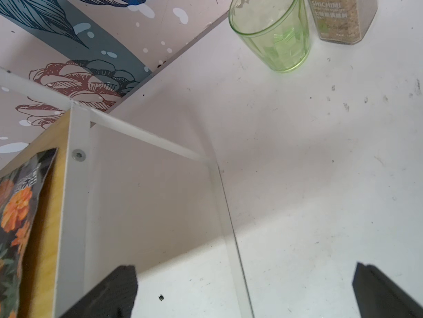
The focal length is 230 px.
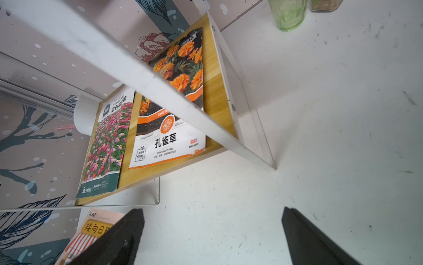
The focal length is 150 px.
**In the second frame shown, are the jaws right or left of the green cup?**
left

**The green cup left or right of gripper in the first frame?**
right

